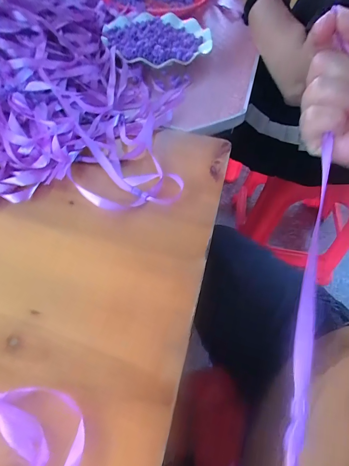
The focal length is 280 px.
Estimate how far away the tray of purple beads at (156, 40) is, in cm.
48.8
